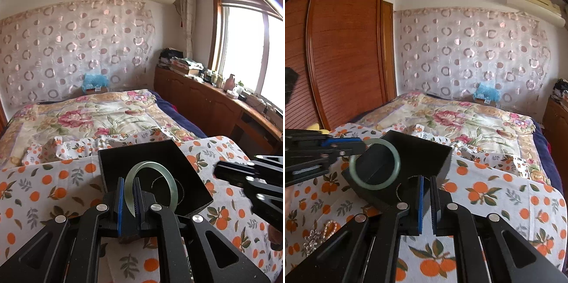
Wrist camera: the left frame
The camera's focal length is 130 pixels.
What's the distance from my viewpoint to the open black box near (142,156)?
roughly 8.5 inches
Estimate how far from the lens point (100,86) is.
roughly 66.4 inches
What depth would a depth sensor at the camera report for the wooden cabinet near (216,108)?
roughly 48.3 inches
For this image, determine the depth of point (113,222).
roughly 2.6 inches
